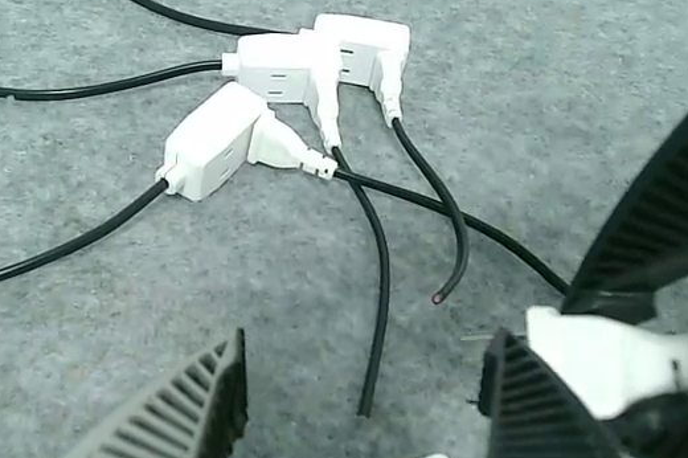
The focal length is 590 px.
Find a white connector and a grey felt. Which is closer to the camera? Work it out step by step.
White connector: pixel (613, 363), depth ~ 11.3 cm
Grey felt: pixel (569, 35), depth ~ 39.2 cm
Compare the depths: 11.3 < 39.2
Answer: white connector
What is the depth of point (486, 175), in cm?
29.2
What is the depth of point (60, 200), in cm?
24.0
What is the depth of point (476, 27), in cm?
37.8
